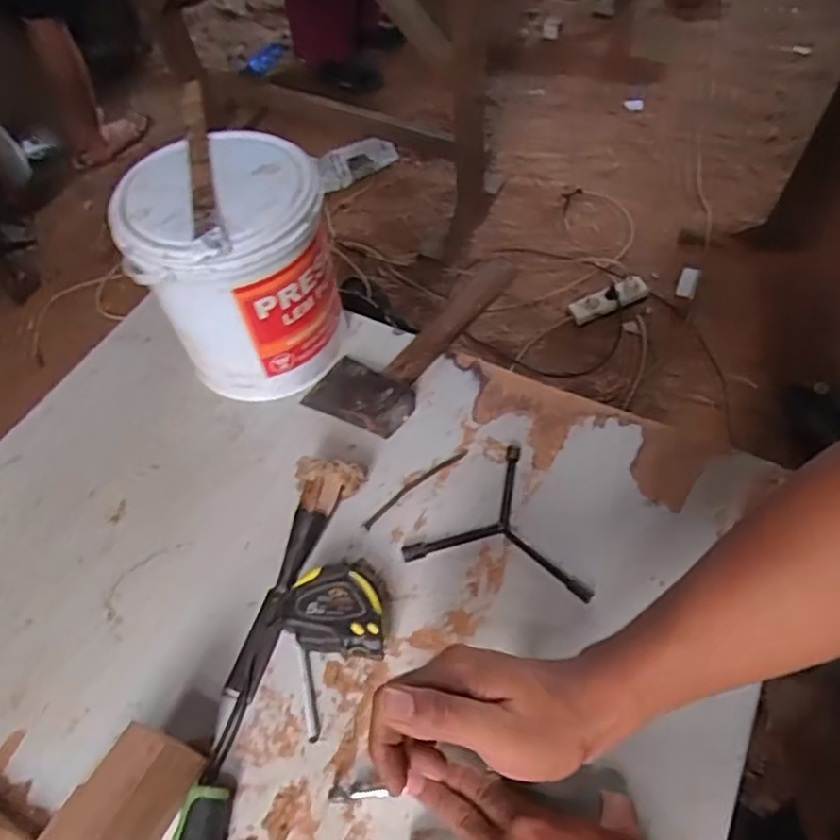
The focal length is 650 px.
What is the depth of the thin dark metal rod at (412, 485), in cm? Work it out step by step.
Edge pixels: (362, 527), (463, 449)
Real size ≈ 12.1 cm
Size in pixels = √((463 − 362)² + (527 − 449)²) = 128 px
Distance from the camera = focal length × real size / size in pixels = 650 × 12.1 / 128 = 61.4 cm
